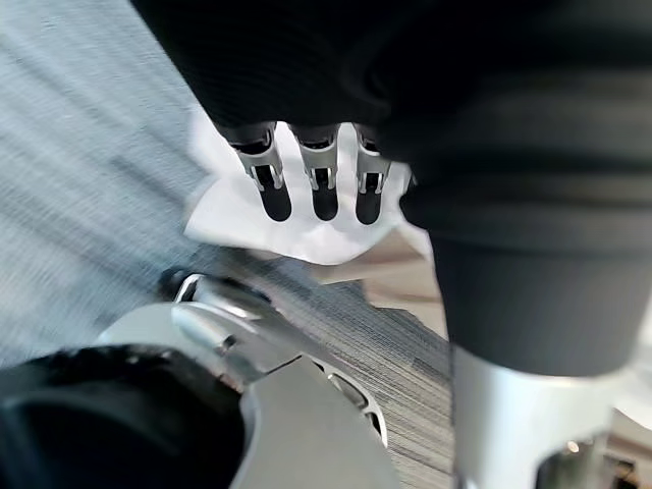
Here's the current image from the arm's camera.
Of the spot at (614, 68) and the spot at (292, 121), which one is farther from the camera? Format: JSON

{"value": "spot at (292, 121)"}

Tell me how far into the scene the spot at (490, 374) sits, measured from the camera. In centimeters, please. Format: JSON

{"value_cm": 7.6}

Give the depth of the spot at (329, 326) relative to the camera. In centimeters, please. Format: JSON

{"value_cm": 70.5}

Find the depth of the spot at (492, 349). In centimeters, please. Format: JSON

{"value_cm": 7.3}

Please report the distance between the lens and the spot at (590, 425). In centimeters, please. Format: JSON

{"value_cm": 7.5}

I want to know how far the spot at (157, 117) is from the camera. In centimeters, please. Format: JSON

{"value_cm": 57.2}

